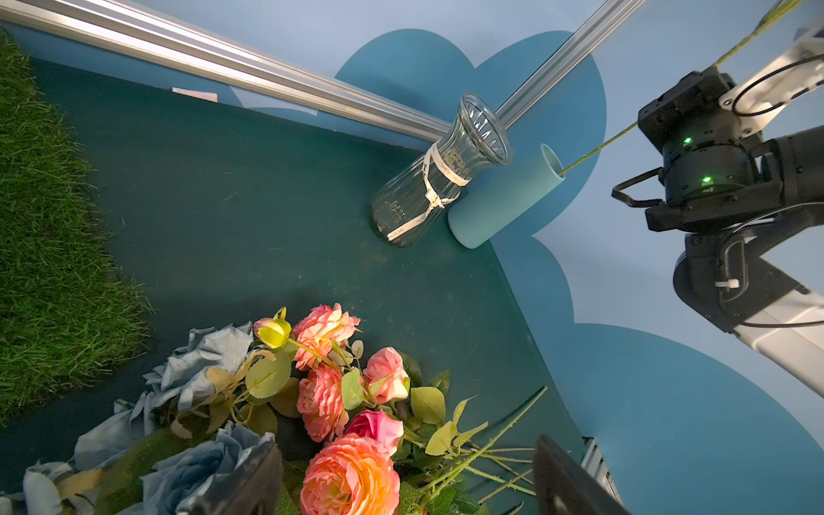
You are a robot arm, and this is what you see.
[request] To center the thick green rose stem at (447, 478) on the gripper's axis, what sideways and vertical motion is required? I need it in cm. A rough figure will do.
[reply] It's 5 centimeters right and 26 centimeters down in the gripper's frame.
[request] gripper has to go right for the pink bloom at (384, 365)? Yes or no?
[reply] No.
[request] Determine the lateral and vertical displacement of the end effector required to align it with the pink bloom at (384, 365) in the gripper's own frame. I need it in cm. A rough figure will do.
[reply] The sideways and vertical offset from the gripper's axis to the pink bloom at (384, 365) is 3 centimeters left and 15 centimeters down.
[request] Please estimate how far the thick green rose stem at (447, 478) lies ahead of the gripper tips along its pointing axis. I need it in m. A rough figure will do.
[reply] 0.14 meters along the approach axis.
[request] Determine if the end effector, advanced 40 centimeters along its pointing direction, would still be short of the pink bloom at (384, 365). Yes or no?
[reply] No.
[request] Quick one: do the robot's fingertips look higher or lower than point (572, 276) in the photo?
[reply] In the photo, the robot's fingertips appear lower than point (572, 276).
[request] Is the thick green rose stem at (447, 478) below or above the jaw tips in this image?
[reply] In the image, the thick green rose stem at (447, 478) is below the jaw tips.
